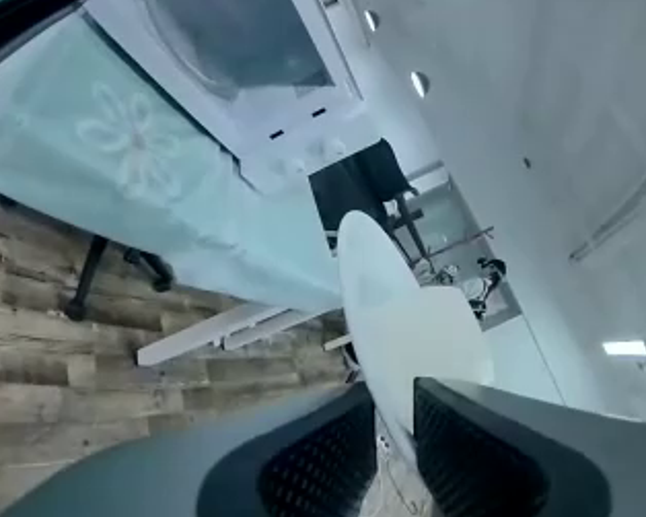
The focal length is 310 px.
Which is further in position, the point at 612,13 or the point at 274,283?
the point at 612,13

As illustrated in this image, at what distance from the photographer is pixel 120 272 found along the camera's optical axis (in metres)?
1.08

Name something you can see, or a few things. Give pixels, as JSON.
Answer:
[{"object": "plate", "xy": [396, 312]}, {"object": "white microwave", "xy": [233, 25]}]

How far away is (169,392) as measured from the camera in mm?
1056

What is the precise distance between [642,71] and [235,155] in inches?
126.82

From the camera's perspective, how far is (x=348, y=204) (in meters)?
1.02

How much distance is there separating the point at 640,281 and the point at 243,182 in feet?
14.64

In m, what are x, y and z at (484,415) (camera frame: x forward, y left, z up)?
(0.070, -0.040, -0.042)

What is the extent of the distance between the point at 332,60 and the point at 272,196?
316mm

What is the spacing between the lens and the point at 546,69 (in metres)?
2.62

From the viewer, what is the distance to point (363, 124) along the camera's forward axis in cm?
49.9

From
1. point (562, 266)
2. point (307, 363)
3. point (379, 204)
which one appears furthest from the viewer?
point (562, 266)

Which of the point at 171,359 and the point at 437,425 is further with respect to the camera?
the point at 171,359

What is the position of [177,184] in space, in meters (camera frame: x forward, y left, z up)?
(0.393, 0.189, 0.092)

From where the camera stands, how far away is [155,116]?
15.38 inches

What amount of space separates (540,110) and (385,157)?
360.4 cm

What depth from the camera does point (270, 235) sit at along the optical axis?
58.0cm

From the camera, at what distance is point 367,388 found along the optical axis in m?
0.10
